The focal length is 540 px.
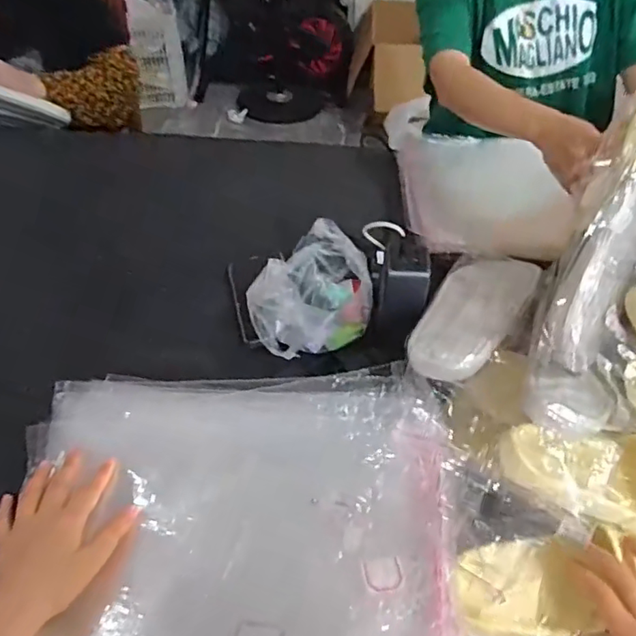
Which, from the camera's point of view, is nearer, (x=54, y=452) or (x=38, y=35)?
(x=54, y=452)

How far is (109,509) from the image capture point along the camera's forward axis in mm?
503

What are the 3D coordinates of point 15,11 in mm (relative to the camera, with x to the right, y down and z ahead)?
(-695, -701, 1381)

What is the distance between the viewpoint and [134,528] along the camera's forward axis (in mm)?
487

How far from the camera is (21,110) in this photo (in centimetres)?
118.7

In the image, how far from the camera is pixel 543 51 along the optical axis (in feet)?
3.386

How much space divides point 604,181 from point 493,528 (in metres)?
0.391

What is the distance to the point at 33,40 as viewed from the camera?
4.714 ft

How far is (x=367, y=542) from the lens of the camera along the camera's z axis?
455 mm

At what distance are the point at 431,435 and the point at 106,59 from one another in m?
1.194

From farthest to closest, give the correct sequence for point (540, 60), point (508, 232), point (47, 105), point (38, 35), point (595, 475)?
1. point (38, 35)
2. point (47, 105)
3. point (540, 60)
4. point (508, 232)
5. point (595, 475)

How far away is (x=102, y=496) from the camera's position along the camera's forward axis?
49.9cm

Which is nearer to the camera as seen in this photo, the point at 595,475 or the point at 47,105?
the point at 595,475

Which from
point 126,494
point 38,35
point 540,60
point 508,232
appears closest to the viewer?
point 126,494

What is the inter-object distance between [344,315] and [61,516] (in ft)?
1.174

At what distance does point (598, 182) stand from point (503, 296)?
0.531ft

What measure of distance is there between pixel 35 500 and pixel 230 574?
0.634 ft

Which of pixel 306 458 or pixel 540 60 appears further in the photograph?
pixel 540 60

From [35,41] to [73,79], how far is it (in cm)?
28.5

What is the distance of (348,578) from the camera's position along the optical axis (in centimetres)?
43.1

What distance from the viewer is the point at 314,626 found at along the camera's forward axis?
16.13 inches

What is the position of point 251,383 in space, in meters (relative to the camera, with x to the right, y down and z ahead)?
(-0.067, 0.069, 0.560)

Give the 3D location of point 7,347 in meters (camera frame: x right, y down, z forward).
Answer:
(-0.683, 0.071, 1.254)
